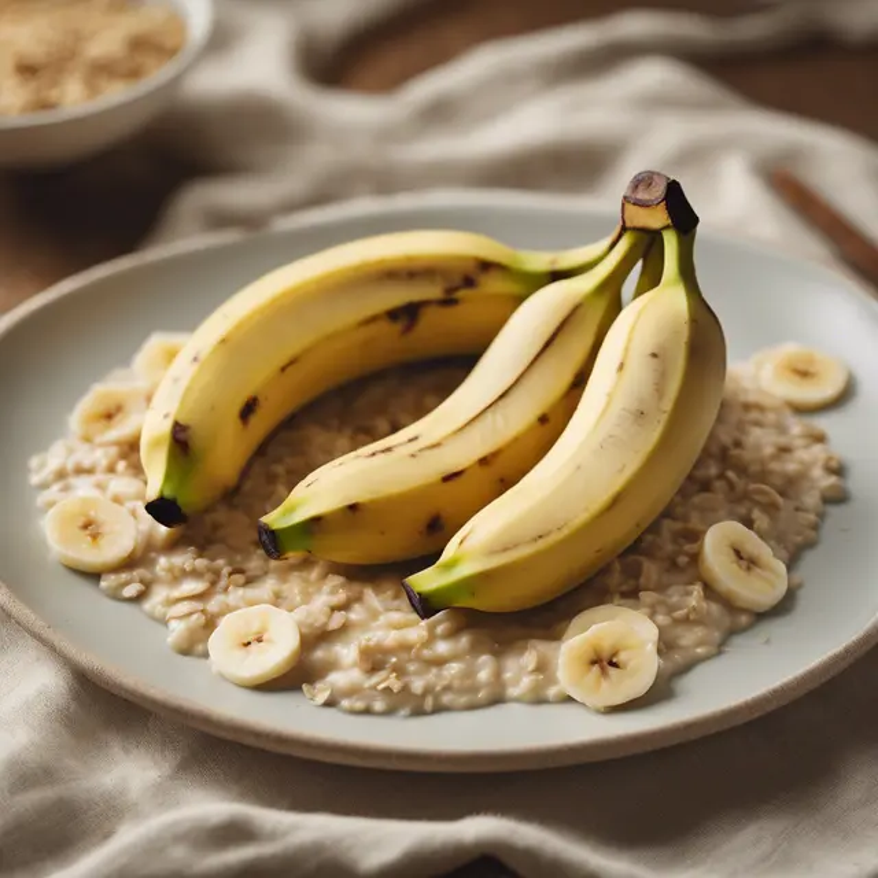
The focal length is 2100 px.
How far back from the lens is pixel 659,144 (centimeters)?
92.8 cm.
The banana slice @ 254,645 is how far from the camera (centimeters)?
63.6 cm.
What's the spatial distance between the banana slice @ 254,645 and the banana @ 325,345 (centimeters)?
12.1 cm.
